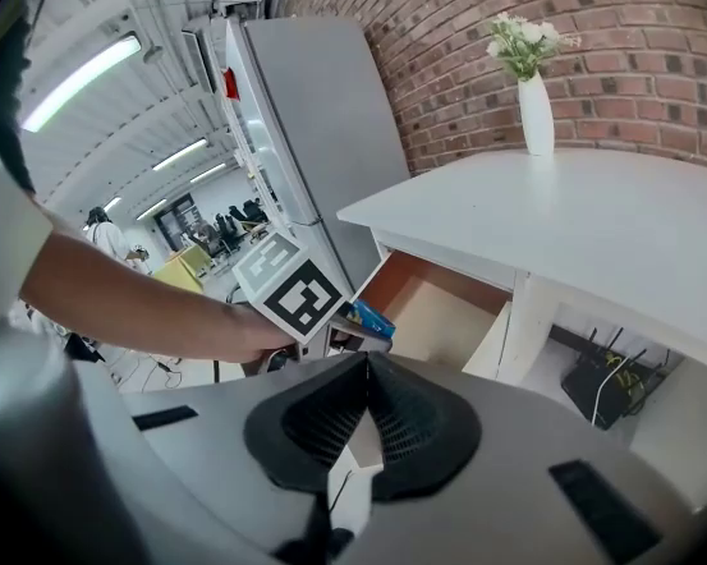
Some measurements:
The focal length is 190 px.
### Is pixel (260, 316) further away from the camera than pixel (350, 229)? True or false?
false

### Which one's further back, pixel (251, 347) or the box at pixel (370, 317)? (Use "null" if it's out of view.)
the box at pixel (370, 317)

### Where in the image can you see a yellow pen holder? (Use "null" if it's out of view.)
null

